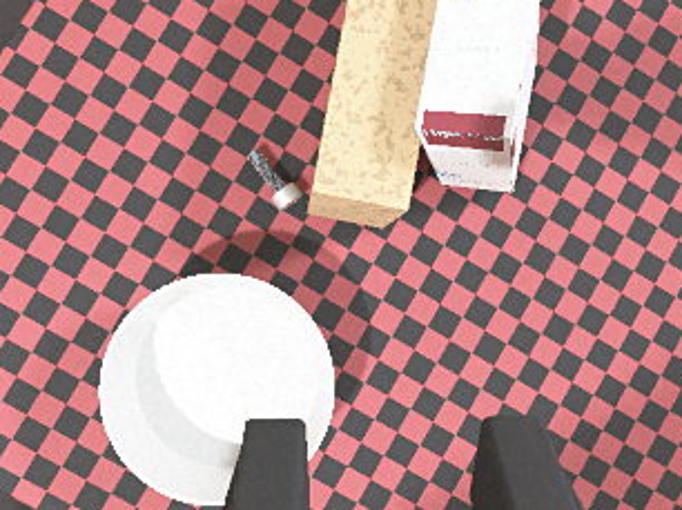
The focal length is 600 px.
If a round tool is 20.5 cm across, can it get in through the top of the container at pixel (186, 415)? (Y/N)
N

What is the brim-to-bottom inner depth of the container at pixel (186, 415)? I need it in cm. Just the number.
4.3

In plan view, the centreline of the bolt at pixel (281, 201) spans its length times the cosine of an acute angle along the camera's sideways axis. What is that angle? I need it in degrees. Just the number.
52

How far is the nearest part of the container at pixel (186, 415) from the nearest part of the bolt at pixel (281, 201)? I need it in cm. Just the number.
4.2

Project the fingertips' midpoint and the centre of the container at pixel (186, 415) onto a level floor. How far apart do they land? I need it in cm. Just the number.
5.0

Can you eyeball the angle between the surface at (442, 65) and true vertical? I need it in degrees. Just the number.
68

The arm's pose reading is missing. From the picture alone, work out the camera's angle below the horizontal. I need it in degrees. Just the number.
83

